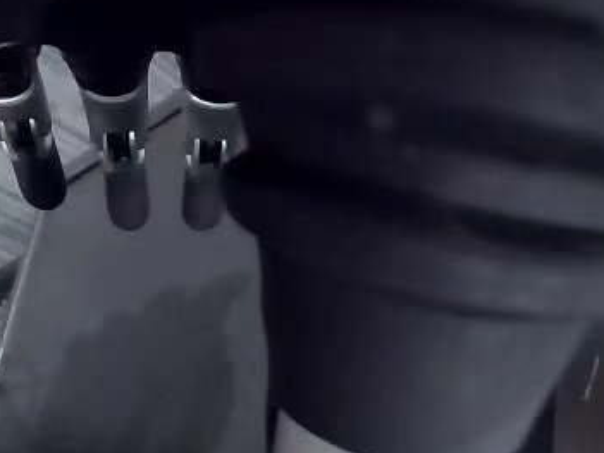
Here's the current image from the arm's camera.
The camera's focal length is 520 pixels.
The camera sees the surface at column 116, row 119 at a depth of 12.9 cm.
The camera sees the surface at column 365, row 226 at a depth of 5.3 cm.
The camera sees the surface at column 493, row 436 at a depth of 6.5 cm.
